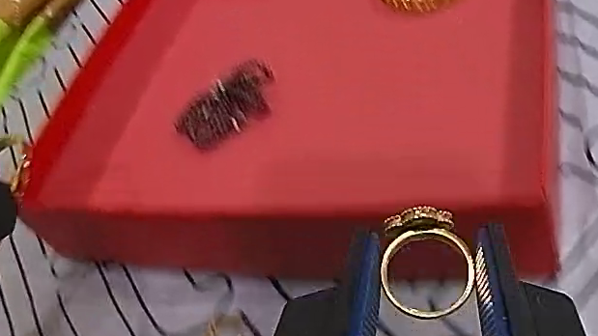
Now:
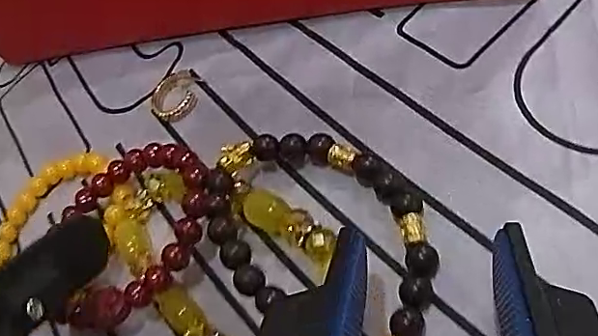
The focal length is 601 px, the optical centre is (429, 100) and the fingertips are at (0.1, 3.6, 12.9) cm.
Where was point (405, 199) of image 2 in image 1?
out of view
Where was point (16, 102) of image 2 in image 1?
[77, 303]
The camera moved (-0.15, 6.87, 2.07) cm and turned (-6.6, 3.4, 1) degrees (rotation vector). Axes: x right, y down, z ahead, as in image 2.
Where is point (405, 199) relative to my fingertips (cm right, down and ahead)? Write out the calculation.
In image 1: out of view, so can't triangulate
Depth by eye ≈ 14.8 cm
Right of the camera = (x − centre x) × depth / focal length = (405 − 429) × 14.8 / 601 = -0.6 cm
Down from the camera = (y − centre y) × depth / focal length = (199 − 100) × 14.8 / 601 = 2.4 cm
From the fingertips = (right, down, depth) − fingertips = (-0.6, 2.4, 14.8) − (0.1, 3.6, 12.9) = (-0.7, -1.2, 1.9) cm
Between the fingers? no
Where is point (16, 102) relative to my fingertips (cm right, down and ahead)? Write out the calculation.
In image 1: (77, 303)
Lens distortion: too large to triangulate
Depth by eye ≈ 21.6 cm
Right of the camera ≈ -17.9 cm
Down from the camera ≈ 0.1 cm
From the fingertips = (right, down, depth) − fingertips = (-17.9, 0.1, 21.6) − (0.1, 3.6, 12.9) = (-18.0, -3.5, 8.7) cm
Between the fingers? no
